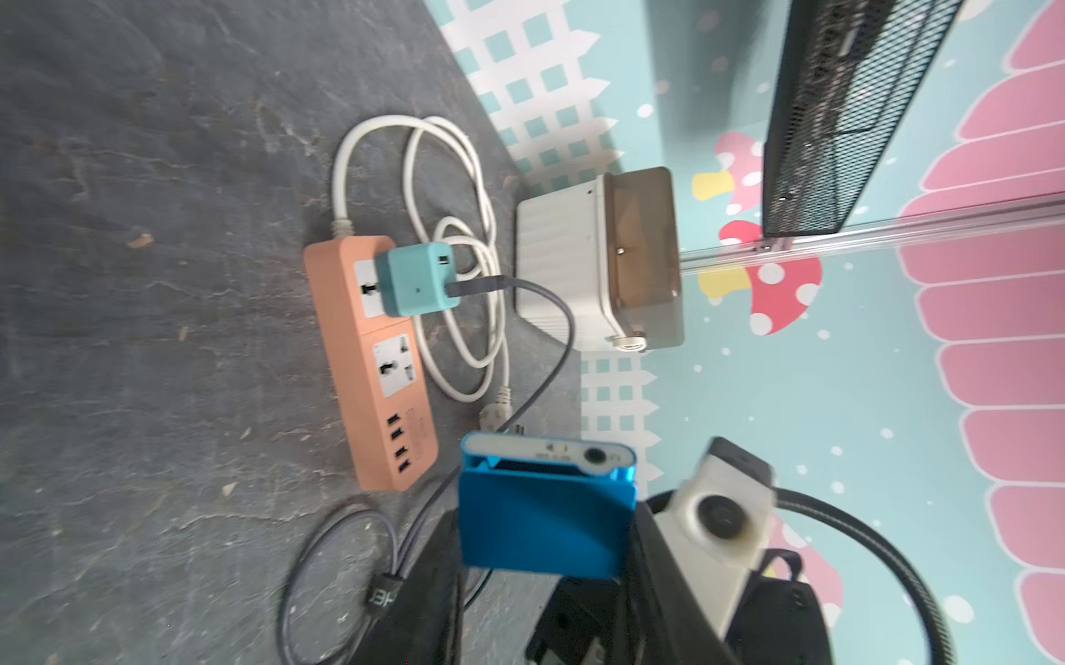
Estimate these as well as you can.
the orange power strip at <371, 349> distance from lens - 232mm
the teal charger at <416, 269> distance from lens - 229mm
est. length of the orange power strip at <371, 349> - 154mm
the teal charger at <416, 269> measured width - 51mm
